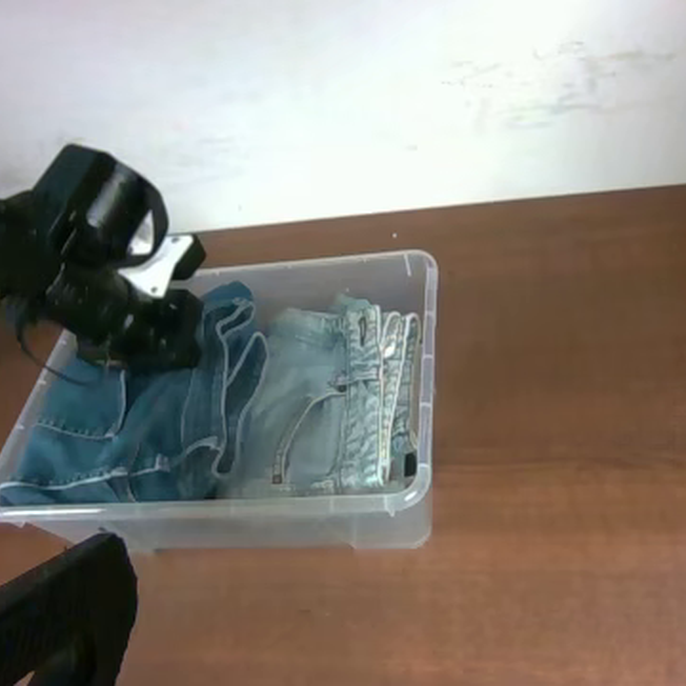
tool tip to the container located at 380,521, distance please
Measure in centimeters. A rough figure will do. The gap is 43 cm.
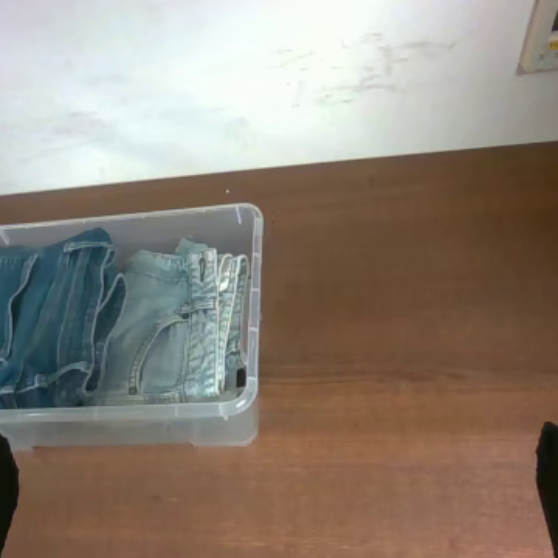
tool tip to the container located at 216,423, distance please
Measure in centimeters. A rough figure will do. The gap is 43 cm.
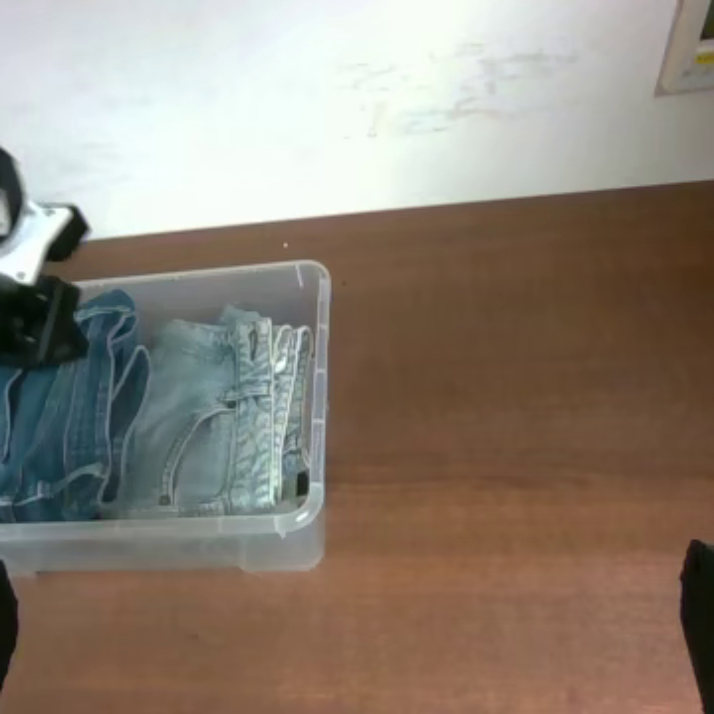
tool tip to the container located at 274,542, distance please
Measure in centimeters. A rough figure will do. The gap is 42 cm.
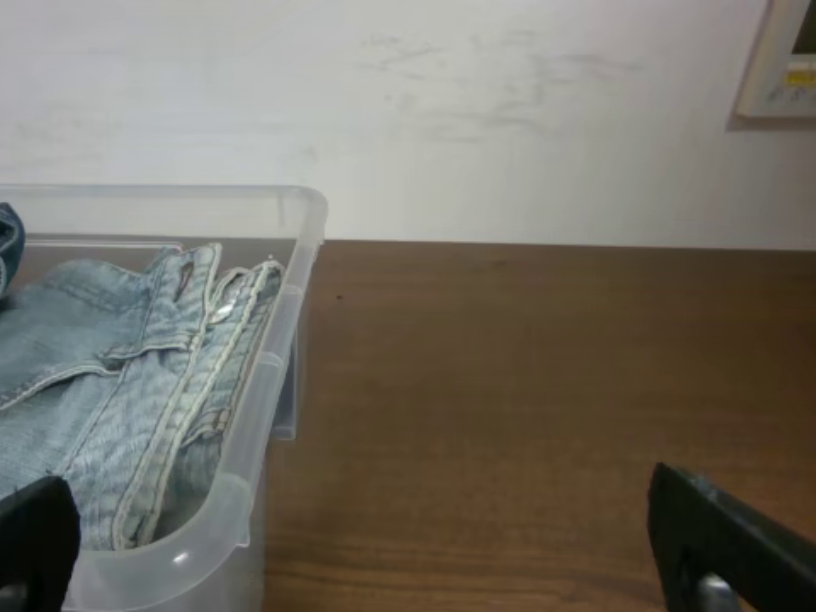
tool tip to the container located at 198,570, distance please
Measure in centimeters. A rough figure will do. The gap is 5 cm.
